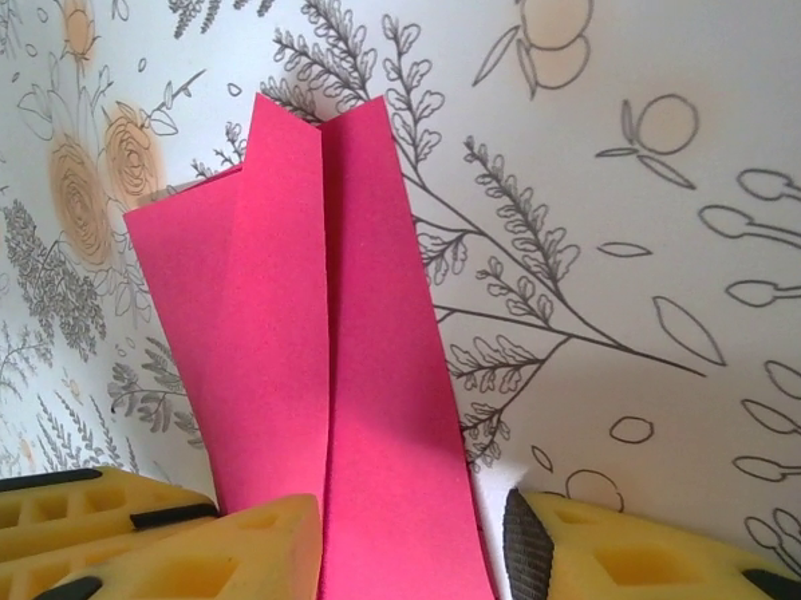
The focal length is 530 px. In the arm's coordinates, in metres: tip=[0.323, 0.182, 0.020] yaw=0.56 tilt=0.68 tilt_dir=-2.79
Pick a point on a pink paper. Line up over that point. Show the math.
Pink paper: at (405, 573)
Where the gripper would land: (448, 488)
Error right in the image ≈ -0.011 m
Error up in the image ≈ -0.027 m
Image right, in the arm's axes = (cos(yaw), sin(yaw)) = (cos(0.56), sin(0.56)) = (0.847, 0.531)
Image up, in the arm's axes = (-sin(yaw), cos(yaw)) = (-0.531, 0.847)
Move = error right × image right + error up × image up = -0.011 × (0.847, 0.531) + (-0.027) × (-0.531, 0.847) = (0.005, -0.029) m
Target = tip + move = (0.323, 0.182) + (0.005, -0.029) = (0.328, 0.153) m
Distance to move = √(0.005² + (-0.029)²) = 0.029 m
Already lined up (within 0.02 m)? 0.029 ≥ 0.02, so no
